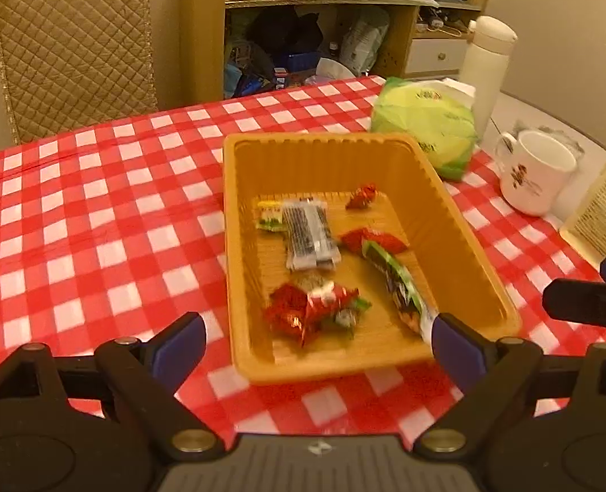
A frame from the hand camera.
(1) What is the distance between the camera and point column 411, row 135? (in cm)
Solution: 47 cm
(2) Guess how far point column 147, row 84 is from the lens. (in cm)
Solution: 106 cm
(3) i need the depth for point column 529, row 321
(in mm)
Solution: 379 mm
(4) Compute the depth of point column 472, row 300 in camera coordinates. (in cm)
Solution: 34 cm
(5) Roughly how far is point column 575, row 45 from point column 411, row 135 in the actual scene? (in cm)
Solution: 92 cm
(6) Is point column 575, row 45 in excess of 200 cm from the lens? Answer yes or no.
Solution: No
